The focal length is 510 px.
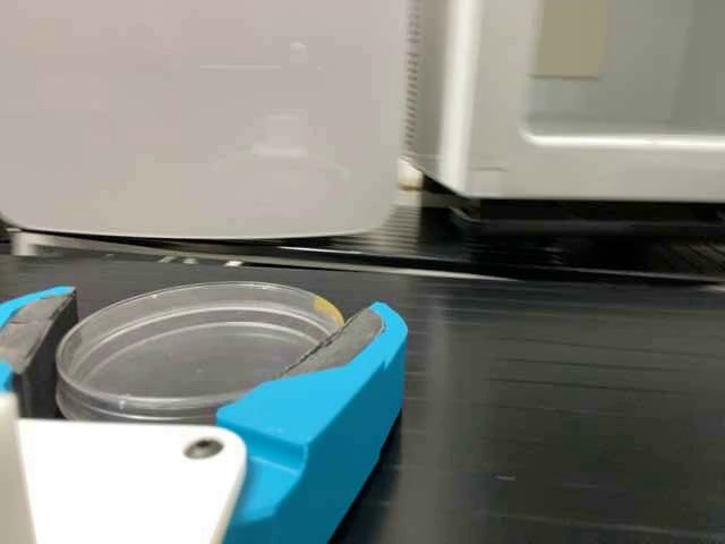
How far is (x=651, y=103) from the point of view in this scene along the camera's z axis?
1.651 ft

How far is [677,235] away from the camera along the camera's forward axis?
0.317 m

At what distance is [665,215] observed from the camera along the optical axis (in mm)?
317

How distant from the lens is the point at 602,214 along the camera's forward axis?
317 mm

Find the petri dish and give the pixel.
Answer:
(192, 351)

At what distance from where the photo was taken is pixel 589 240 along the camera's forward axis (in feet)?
1.044

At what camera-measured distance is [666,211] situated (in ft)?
1.040

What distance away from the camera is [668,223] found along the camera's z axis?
0.317 metres
